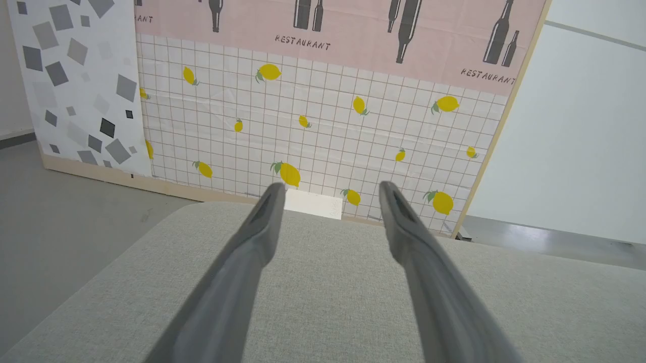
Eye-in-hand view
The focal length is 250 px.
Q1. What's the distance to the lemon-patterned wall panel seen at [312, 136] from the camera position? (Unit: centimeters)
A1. 90.0 cm.

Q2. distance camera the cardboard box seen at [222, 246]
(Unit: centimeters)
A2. I can't find the cardboard box in this picture.

